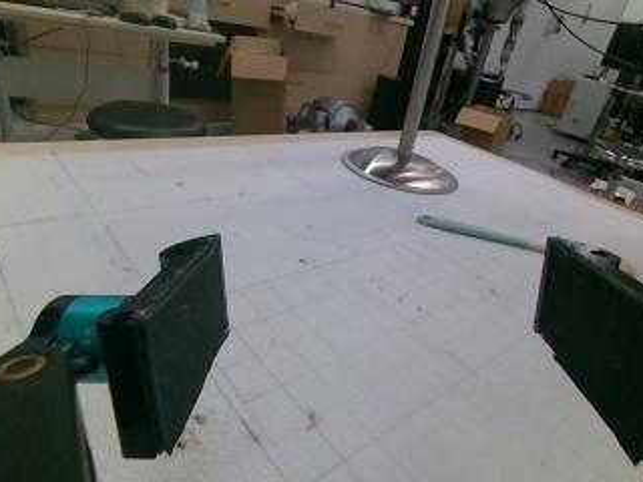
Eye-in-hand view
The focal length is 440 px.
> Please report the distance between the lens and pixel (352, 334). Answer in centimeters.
25.5 cm
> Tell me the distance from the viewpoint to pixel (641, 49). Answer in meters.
2.811 m
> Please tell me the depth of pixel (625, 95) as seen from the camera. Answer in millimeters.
3157 mm
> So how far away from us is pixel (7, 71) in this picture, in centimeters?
166.6 cm
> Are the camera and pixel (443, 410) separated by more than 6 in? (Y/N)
Y
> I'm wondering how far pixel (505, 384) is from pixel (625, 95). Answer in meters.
3.832 m
